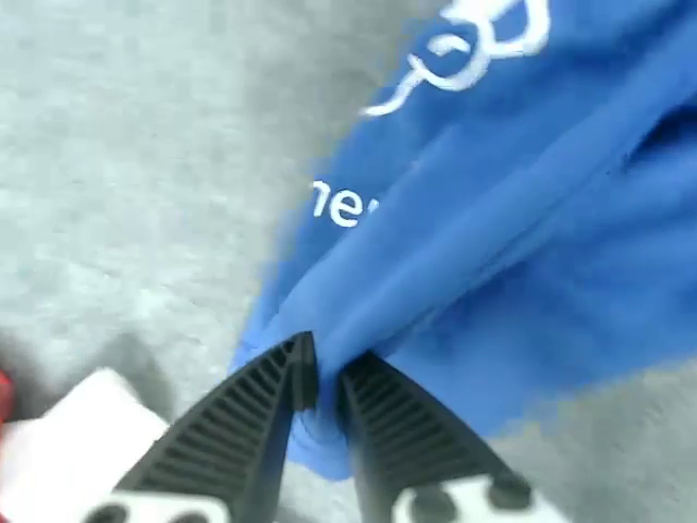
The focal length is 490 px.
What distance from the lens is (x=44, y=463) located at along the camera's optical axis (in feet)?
0.644

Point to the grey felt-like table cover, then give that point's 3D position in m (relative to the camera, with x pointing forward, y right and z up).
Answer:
[132,153], at (0.210, -0.091, 0.047)

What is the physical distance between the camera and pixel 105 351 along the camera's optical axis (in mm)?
225

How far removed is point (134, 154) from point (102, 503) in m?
0.168

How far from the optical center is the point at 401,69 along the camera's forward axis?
7.38 inches

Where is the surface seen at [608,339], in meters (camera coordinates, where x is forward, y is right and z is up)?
(0.174, 0.092, -0.027)

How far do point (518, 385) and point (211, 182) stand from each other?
0.480ft

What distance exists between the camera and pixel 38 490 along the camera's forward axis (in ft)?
0.638

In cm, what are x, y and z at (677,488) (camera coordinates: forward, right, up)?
(20.0, 13.6, -9.3)

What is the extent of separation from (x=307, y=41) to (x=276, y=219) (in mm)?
71

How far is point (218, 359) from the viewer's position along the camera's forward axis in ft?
0.717

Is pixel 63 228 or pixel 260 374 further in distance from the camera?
pixel 63 228

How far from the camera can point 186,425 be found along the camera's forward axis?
95 mm

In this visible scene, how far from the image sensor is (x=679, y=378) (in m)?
0.195

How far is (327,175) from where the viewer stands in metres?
0.197

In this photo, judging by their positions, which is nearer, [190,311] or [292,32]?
[292,32]

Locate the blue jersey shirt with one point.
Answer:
[523,229]

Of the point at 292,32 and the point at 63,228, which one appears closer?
the point at 292,32

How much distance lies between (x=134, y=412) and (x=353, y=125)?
14.4 centimetres
